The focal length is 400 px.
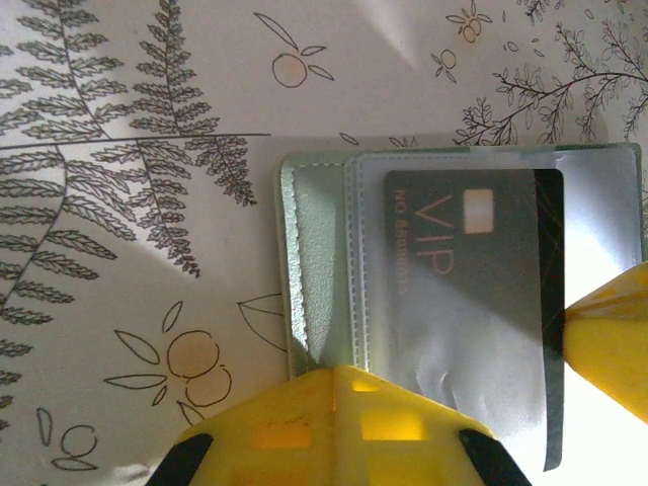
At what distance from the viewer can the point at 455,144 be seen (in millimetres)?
117

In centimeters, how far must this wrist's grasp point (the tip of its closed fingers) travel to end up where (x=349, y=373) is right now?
0.9

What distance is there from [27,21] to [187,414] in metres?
0.08

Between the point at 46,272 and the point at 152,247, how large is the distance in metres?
0.02

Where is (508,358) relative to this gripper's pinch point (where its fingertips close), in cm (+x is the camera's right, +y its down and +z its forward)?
(4.9, -0.2, 1.6)

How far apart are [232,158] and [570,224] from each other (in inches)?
4.47

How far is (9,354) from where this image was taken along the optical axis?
0.222 feet

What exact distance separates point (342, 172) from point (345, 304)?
0.03 metres

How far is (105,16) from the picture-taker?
73 millimetres

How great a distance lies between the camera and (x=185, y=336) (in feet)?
0.27

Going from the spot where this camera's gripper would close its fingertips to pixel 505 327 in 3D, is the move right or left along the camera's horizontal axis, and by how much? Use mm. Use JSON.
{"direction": "right", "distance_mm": 47}

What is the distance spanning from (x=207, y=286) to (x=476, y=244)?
0.224 feet

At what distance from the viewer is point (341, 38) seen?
9.8cm

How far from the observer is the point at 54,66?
70 mm

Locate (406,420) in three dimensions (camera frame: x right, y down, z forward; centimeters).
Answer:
(1.4, 3.2, 7.1)

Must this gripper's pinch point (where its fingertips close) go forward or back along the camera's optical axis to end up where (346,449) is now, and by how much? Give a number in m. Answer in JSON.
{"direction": "back", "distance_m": 0.035}

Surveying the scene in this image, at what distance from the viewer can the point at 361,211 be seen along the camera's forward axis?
0.09 metres

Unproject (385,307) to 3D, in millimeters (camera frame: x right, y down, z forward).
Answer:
(14, 15, 95)

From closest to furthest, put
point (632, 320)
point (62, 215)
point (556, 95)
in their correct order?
point (62, 215), point (632, 320), point (556, 95)

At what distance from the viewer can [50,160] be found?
7.0 cm

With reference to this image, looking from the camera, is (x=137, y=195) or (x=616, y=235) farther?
(x=616, y=235)

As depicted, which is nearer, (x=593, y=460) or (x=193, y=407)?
(x=193, y=407)

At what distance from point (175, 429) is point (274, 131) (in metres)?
0.07

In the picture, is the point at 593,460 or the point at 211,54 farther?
the point at 593,460

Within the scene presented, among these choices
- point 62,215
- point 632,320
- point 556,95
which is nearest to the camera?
point 62,215

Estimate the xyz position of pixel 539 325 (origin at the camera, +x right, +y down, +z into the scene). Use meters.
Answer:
(0.060, 0.023, 0.111)

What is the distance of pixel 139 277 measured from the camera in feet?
0.25
